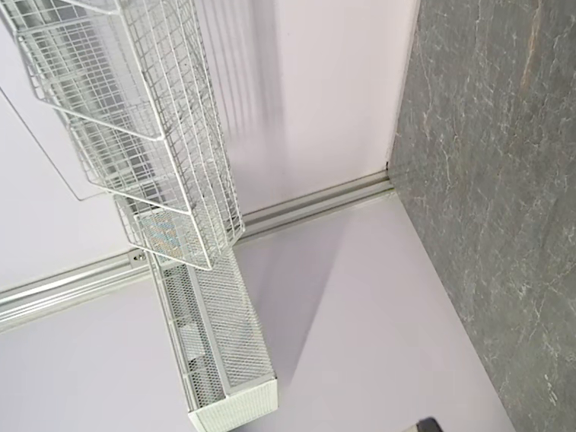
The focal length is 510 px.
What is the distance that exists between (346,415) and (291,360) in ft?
0.383

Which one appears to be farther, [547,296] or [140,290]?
[140,290]

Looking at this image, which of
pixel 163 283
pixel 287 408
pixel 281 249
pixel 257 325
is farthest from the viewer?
pixel 281 249

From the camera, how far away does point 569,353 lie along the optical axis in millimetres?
479

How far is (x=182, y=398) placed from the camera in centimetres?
78.0

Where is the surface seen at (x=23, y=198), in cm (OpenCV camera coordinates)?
(-28.9, -1.8, 70.0)

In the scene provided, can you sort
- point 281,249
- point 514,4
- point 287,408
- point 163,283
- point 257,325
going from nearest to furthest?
point 514,4, point 257,325, point 287,408, point 163,283, point 281,249

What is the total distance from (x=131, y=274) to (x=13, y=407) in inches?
8.22

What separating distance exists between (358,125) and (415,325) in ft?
1.020

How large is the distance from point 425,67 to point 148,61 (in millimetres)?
351

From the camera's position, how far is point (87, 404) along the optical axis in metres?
0.791

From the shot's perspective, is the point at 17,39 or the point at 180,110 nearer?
the point at 180,110

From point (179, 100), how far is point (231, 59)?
221mm

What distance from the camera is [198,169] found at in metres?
0.535

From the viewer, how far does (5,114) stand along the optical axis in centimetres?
59.5

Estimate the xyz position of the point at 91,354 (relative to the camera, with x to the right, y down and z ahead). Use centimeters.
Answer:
(-26.1, 18.4, 82.5)

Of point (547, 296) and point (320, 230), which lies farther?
point (320, 230)

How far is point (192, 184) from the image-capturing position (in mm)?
528

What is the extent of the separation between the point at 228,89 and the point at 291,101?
8.7cm

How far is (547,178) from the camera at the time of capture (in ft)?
1.439

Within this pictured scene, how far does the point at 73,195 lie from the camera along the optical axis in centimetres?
71.6

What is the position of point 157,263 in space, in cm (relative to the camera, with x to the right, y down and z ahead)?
(-17.9, 6.7, 84.2)

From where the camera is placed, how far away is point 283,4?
60.5 cm
